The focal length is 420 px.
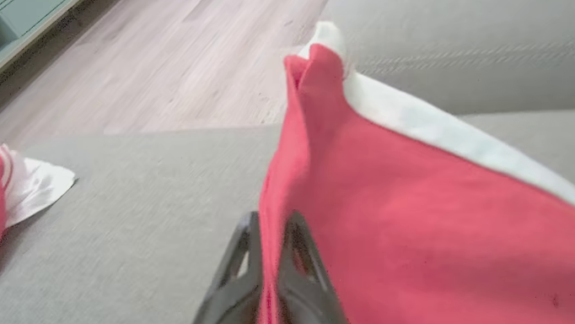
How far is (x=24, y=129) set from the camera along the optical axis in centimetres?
160.2

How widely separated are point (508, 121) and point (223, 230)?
204 millimetres

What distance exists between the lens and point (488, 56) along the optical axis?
38.6cm

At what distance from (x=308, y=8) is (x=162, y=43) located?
2.077ft

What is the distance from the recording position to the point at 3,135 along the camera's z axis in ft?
5.34

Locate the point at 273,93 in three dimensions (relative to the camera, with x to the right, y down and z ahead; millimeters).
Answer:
(-38, -183, 1127)

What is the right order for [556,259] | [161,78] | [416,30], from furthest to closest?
1. [161,78]
2. [416,30]
3. [556,259]

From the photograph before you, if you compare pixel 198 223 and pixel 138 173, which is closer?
pixel 198 223

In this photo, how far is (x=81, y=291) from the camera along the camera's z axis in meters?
0.28

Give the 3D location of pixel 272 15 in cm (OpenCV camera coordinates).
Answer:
(-5.3, -50.2, 146.7)

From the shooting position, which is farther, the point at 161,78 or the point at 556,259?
the point at 161,78

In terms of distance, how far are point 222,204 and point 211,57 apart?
120.5 cm

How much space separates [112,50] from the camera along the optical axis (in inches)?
73.06

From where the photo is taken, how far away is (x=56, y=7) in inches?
79.50

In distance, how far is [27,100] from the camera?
1.82 meters

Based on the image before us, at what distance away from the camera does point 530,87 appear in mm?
374

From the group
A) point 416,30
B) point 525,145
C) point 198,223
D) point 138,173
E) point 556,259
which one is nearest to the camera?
point 556,259

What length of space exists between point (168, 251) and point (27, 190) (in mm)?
203

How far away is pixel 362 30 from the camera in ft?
1.52

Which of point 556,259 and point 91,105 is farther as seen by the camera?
point 91,105

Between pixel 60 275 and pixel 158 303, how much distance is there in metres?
0.11

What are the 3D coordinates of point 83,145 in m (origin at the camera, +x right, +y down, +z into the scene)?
(-0.237, -0.019, 0.474)

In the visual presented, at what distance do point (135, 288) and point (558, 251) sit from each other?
233 millimetres
